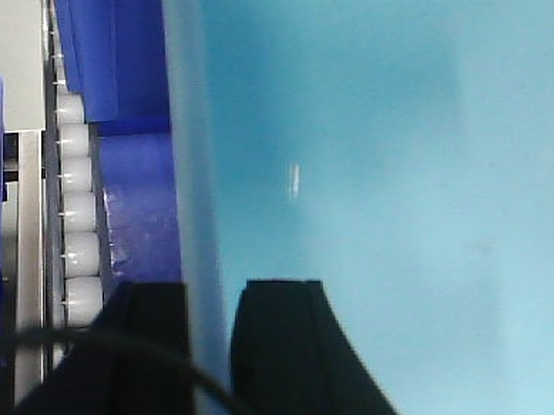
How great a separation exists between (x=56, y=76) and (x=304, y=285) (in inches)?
18.69

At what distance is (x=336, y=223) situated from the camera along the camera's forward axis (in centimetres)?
20.7

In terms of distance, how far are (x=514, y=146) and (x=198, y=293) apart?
5.56 inches

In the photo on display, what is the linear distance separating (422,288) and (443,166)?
3.6cm

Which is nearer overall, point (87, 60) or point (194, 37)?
point (194, 37)

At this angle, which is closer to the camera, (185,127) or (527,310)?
(185,127)

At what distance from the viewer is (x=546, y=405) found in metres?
0.208

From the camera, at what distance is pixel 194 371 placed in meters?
0.094

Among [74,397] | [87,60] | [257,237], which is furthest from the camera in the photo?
[87,60]

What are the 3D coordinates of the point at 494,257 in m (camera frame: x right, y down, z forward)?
(0.061, 0.014, 0.210)

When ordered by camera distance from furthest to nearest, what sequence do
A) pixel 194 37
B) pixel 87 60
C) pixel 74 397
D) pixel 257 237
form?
pixel 87 60, pixel 257 237, pixel 194 37, pixel 74 397

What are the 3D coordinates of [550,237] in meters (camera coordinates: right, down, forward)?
(0.078, 0.008, 0.214)

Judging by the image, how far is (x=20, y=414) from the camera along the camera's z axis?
0.079 metres

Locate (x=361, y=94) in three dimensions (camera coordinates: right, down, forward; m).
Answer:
(0.025, -0.034, 0.213)

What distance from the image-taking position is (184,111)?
11.6cm

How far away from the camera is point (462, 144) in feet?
0.700

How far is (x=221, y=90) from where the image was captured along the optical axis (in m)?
0.210

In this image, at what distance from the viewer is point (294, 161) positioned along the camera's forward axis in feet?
0.684

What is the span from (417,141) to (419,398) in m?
0.071

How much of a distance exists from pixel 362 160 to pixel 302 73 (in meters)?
0.032

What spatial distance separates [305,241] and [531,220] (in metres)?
0.066

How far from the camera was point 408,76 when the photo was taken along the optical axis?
21.4 cm
